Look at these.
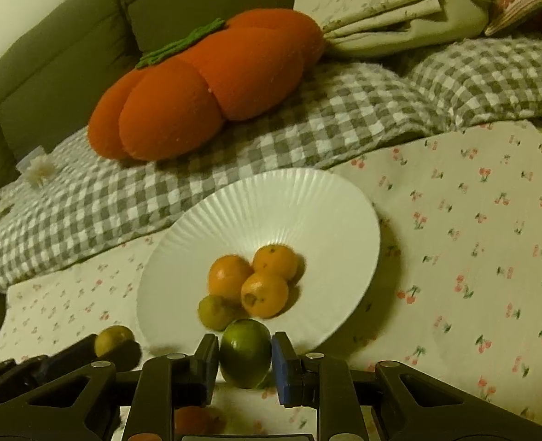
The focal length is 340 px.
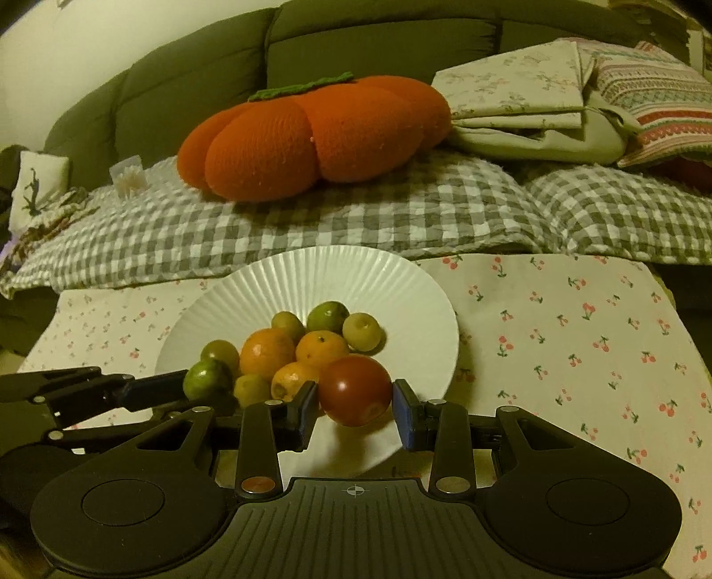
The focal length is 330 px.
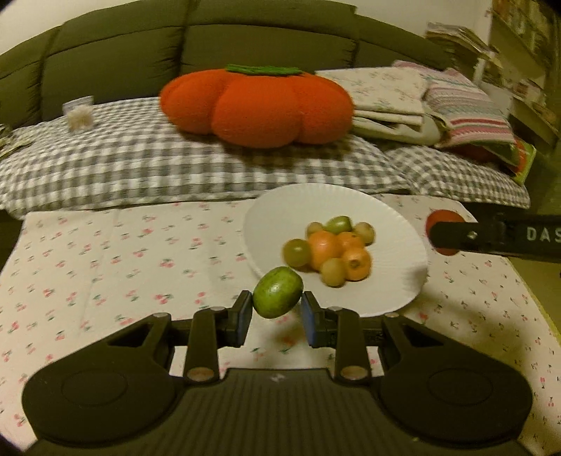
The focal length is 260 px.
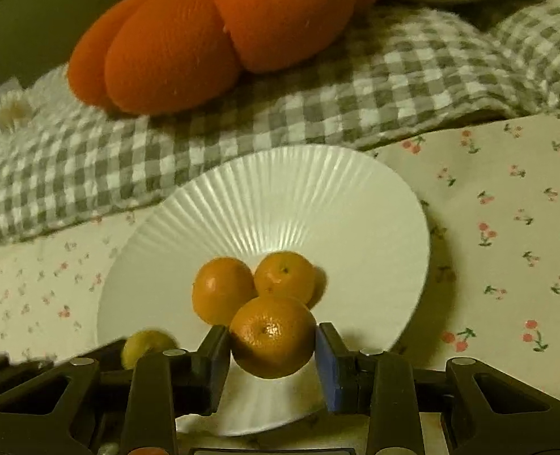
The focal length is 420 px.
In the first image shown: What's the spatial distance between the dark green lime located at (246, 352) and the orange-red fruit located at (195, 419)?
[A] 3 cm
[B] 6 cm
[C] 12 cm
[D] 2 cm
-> [C]
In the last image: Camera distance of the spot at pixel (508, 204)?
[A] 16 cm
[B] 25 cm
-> [B]
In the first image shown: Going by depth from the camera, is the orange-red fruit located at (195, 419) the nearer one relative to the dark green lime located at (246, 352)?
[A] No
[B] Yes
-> [A]
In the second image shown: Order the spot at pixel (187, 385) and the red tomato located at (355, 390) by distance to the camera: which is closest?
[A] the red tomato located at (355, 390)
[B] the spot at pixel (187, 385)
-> [A]
